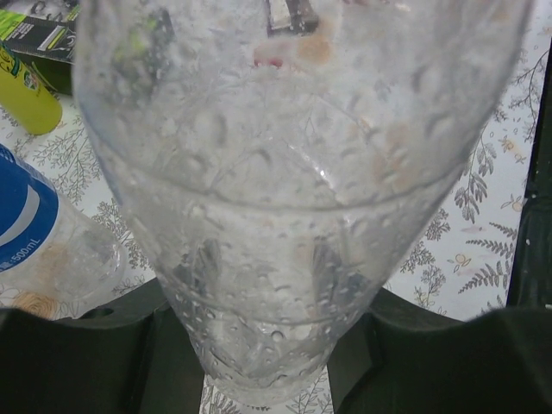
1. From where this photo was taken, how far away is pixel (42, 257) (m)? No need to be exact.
0.19 m.
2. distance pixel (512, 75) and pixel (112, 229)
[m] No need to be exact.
0.42 m.
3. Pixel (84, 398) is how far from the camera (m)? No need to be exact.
0.05 m.
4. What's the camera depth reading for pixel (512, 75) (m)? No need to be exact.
0.35 m.
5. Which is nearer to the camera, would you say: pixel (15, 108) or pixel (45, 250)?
Pixel (45, 250).
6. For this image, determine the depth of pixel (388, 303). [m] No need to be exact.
0.08 m.
